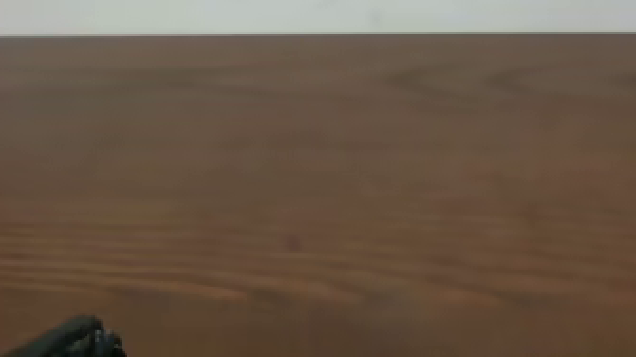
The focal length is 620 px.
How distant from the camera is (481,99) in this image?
1.553 ft

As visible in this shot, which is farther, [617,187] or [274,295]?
[617,187]

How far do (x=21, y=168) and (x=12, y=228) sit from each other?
6.8 cm

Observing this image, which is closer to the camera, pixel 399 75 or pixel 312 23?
pixel 399 75

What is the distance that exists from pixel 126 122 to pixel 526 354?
34.3 centimetres

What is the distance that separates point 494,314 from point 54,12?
54.6cm

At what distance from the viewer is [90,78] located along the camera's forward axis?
0.56m

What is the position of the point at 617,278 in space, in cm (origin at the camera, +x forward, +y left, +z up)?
(30.7, -15.6, -5.2)

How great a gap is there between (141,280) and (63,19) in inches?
16.01

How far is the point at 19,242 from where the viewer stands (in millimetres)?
384

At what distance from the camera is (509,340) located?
28.5 centimetres

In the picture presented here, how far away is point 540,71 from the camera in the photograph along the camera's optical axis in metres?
0.51

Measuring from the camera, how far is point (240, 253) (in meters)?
0.36

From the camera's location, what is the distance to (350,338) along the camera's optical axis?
0.30 metres

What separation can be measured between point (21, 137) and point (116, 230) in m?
0.15

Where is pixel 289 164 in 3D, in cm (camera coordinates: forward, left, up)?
(42.3, 1.8, 1.0)

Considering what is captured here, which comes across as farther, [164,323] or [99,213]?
[99,213]

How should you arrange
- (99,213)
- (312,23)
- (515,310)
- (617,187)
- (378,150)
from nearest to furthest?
1. (515,310)
2. (617,187)
3. (99,213)
4. (378,150)
5. (312,23)

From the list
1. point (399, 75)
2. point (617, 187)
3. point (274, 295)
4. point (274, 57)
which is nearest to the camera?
point (274, 295)

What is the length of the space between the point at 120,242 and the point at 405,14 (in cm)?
34.8

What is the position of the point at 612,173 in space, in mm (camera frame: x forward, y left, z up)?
(379, -191, 3)

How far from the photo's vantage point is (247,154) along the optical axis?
0.44 meters

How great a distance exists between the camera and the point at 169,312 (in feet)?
1.07
